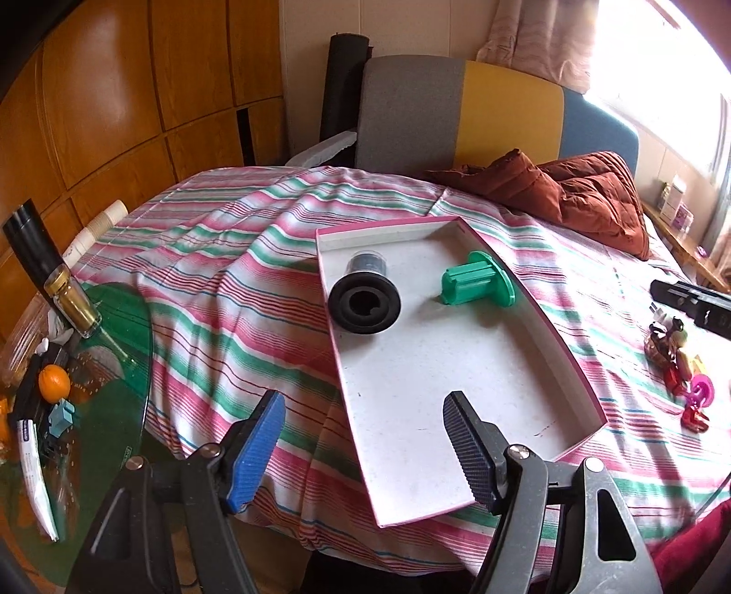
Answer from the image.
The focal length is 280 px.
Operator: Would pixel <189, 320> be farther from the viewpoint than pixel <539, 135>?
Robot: no
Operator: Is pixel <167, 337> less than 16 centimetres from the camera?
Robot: no
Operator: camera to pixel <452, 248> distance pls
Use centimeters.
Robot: roughly 33.3 centimetres
